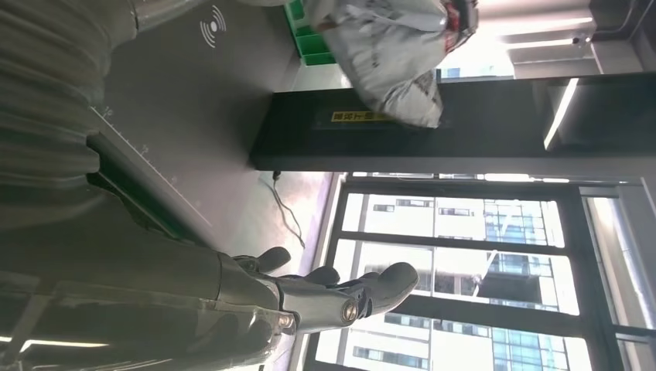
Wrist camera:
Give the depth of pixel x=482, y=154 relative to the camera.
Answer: 44 centimeters.
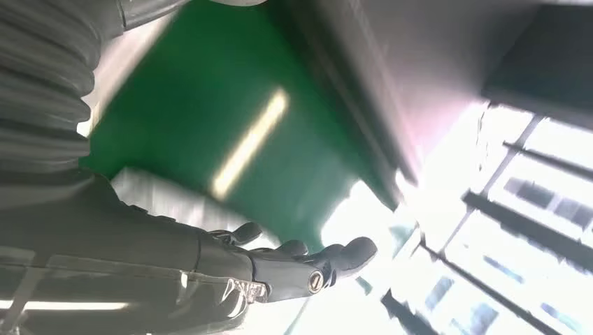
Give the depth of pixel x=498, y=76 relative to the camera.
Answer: 39 centimeters.
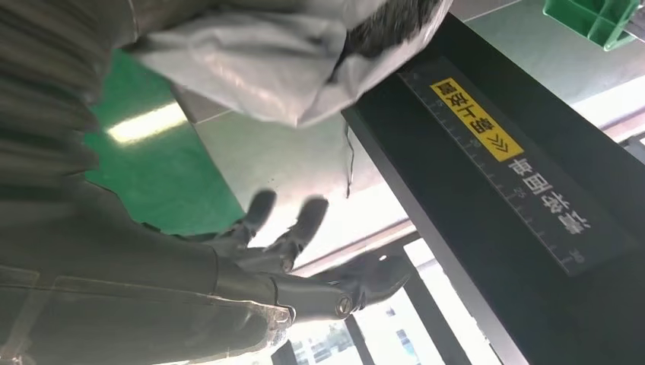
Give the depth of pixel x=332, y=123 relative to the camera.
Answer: 53 centimeters.
